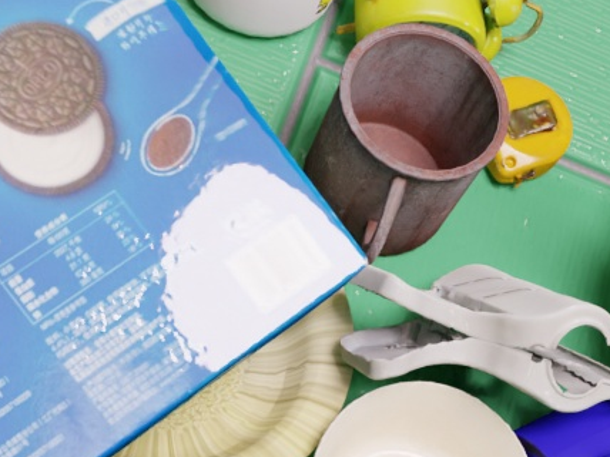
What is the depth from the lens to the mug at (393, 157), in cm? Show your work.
Edge pixels: (469, 42), (336, 215)
Actual size across the line of sight ≈ 11.7 cm
Size in the image = √((469 − 336)² + (215 − 42)²) = 218 px
Focal length ≈ 1310 px
Depth = focal length × actual size ÷ size in the image = 1310 × 11.7 ÷ 218 = 70.3 cm
